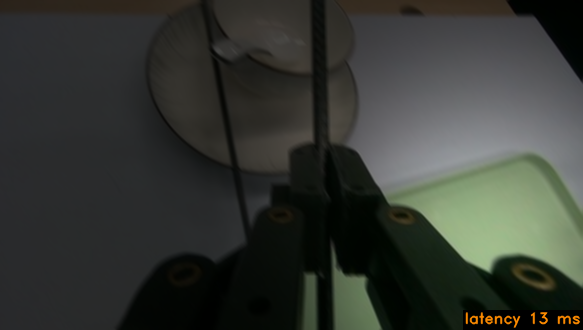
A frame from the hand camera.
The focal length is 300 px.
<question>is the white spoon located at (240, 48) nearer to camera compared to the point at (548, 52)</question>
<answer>yes</answer>
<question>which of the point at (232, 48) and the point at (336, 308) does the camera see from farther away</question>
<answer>the point at (336, 308)</answer>
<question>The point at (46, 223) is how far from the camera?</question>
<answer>~19.9 cm</answer>
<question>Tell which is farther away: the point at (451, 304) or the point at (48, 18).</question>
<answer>the point at (48, 18)</answer>
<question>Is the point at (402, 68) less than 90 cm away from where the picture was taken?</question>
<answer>yes</answer>
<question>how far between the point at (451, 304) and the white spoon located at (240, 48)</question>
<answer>~18.3 cm</answer>
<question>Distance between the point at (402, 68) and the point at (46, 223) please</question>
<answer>~37.7 cm</answer>
